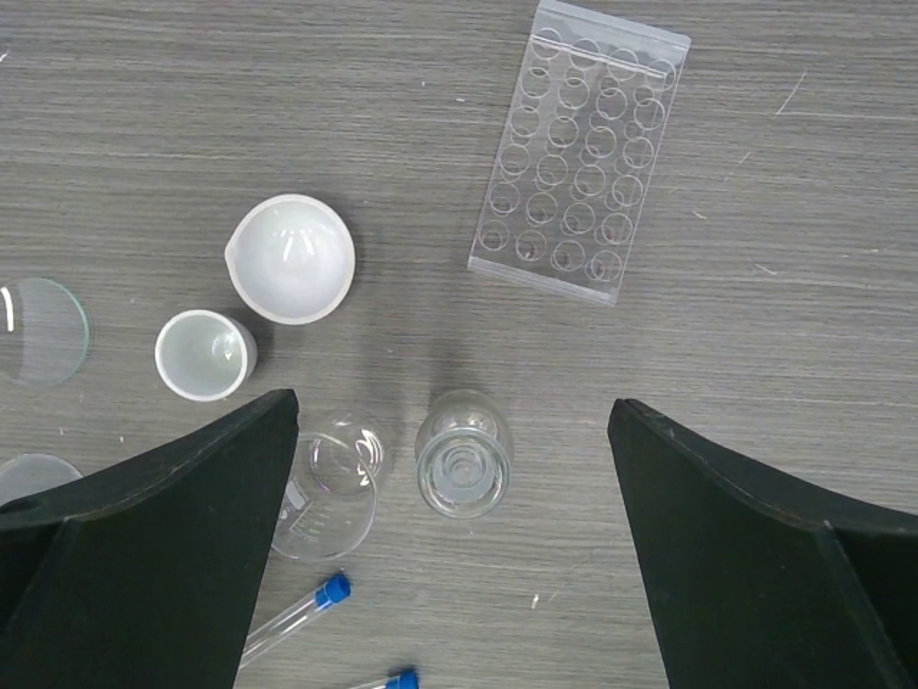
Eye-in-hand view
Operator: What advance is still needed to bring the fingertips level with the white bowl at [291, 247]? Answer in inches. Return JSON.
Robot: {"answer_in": 5.6}
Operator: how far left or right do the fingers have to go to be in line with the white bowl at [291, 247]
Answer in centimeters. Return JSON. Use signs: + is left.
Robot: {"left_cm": 8.5}
